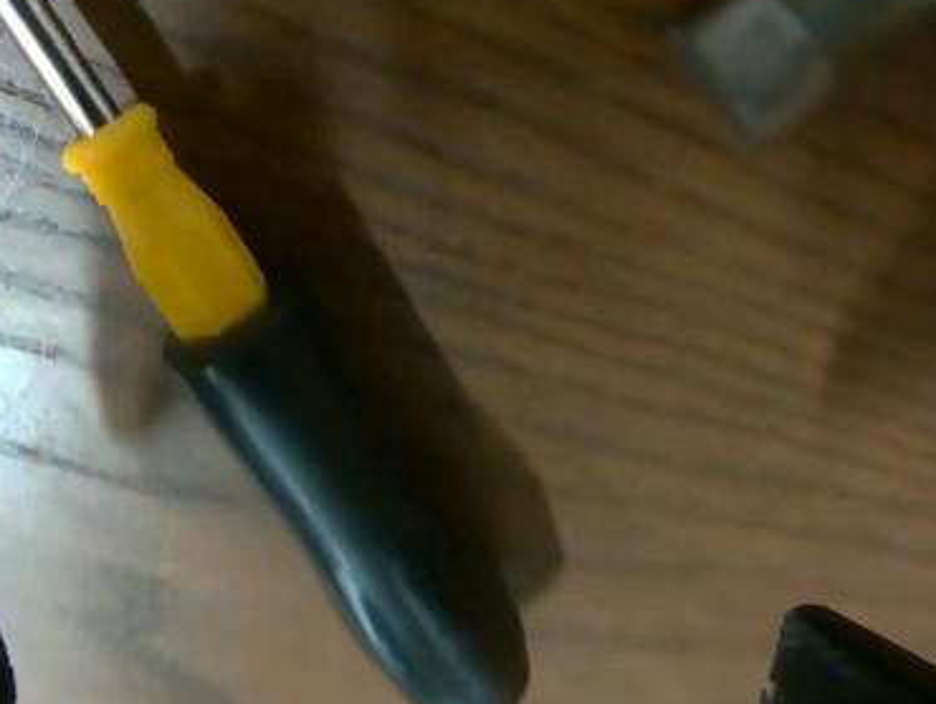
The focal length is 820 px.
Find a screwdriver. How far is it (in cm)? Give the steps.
Location: (408, 568)
Endpoints: (165, 359), (269, 286)
Apparent span = sqrt((269 - 165)^2 + (359 - 286)^2) = 127 px
Real span: about 1.5 cm
Distance from the camera = focal length * real span / apparent span = 820 * 1.5 / 127 = 9.7 cm
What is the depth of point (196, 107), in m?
0.09
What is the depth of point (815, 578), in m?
0.14
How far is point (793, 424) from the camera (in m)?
0.12
